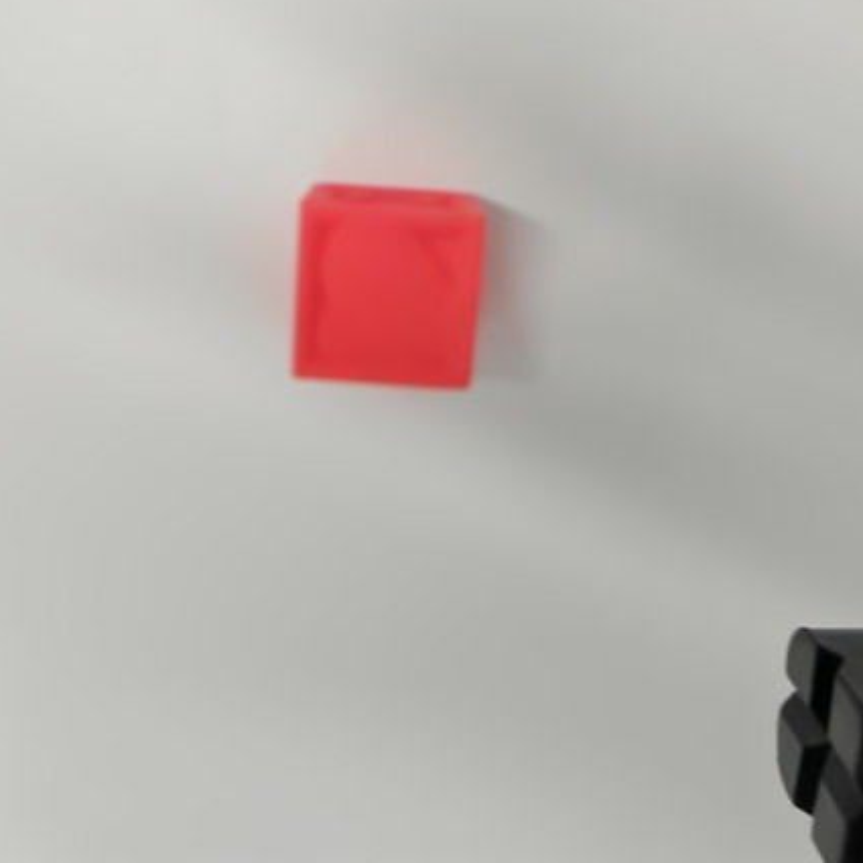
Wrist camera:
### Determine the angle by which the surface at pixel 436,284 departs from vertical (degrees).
around 88 degrees

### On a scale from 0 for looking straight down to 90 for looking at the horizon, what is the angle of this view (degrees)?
around 19 degrees

